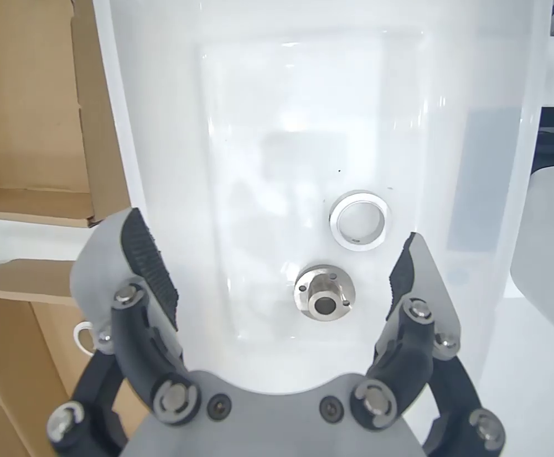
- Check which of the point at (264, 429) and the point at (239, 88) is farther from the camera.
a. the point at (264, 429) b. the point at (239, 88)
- b.
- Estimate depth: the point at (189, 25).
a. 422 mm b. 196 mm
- b.
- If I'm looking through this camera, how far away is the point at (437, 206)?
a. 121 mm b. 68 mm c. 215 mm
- c.
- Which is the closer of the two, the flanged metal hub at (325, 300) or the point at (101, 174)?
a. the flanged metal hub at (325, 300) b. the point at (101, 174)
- b.
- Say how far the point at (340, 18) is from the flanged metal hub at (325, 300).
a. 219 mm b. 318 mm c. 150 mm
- a.
